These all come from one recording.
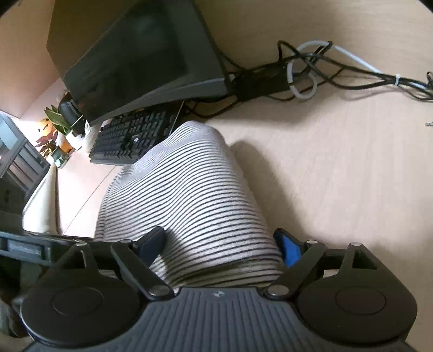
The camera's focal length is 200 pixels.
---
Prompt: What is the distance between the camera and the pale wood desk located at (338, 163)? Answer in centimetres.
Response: Approximately 18.6 centimeters.

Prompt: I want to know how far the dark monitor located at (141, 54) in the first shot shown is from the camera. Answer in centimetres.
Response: Approximately 22.9 centimeters.

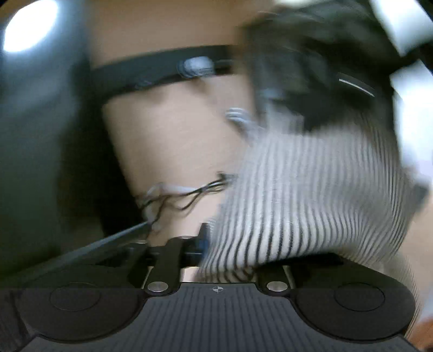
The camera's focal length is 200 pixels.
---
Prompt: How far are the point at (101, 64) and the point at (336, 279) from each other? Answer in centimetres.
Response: Approximately 50.2 centimeters.

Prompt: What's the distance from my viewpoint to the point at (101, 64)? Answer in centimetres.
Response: Approximately 33.6 centimeters.

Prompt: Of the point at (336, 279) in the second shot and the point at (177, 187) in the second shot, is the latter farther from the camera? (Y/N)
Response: Y.

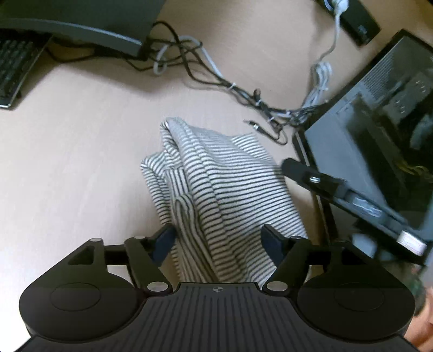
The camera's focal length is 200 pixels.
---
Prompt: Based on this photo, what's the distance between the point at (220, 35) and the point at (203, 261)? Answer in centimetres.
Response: Approximately 41.8 centimeters.

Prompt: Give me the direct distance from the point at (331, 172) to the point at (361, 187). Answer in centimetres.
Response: Approximately 6.9 centimeters.

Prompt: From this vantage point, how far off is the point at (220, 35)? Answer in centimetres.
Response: Approximately 33.4 centimeters.

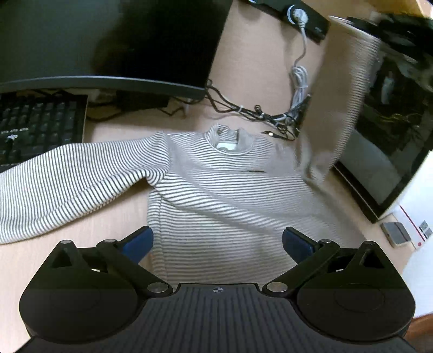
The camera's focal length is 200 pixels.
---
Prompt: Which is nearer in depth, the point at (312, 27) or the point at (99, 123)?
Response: The point at (99, 123).

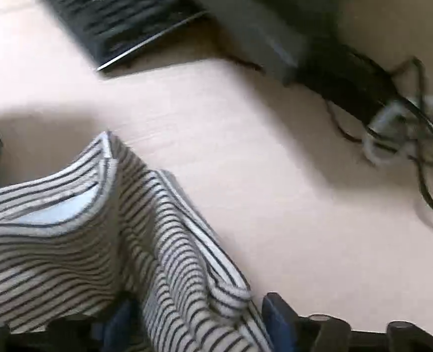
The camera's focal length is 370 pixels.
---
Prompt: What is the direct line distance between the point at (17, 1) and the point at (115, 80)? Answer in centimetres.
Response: Approximately 24.2 centimeters.

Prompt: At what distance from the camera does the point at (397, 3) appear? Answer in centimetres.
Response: Approximately 34.1 centimeters.

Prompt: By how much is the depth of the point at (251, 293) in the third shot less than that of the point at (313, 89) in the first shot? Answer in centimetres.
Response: 21.4 centimeters.

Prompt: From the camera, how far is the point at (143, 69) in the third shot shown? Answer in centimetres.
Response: Approximately 27.9 centimeters.

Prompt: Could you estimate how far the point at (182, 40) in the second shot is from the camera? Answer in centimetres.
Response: Approximately 38.2 centimeters.

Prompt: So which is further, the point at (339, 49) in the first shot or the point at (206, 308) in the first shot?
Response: The point at (339, 49) in the first shot.

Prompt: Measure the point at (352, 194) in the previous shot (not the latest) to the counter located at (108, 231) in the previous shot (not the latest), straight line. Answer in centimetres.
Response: Approximately 46.8 centimeters.

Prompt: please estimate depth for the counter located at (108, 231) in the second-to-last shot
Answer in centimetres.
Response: Approximately 17.1 centimeters.

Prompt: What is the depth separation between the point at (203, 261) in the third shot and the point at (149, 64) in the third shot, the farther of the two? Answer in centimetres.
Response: Approximately 14.7 centimeters.

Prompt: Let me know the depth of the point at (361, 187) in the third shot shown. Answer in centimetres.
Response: Approximately 23.9 centimeters.

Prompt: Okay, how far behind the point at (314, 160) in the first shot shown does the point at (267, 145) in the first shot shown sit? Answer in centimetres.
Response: Approximately 4.9 centimeters.

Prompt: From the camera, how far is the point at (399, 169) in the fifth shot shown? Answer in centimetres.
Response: Approximately 32.0 centimeters.

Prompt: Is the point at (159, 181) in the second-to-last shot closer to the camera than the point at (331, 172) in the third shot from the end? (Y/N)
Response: Y.

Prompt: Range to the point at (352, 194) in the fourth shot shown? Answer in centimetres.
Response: Approximately 38.2 centimeters.

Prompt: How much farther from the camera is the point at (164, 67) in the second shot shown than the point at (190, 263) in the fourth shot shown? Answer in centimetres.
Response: 22.3 centimeters.

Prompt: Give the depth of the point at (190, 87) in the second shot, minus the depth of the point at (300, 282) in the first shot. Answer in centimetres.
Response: 38.1 centimeters.

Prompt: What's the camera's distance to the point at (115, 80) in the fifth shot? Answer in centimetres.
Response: Approximately 31.4 centimeters.

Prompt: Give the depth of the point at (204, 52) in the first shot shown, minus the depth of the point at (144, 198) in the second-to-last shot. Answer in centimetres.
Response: -4.0 centimeters.

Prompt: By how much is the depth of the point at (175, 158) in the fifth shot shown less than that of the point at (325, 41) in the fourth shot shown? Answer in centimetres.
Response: 12.4 centimeters.

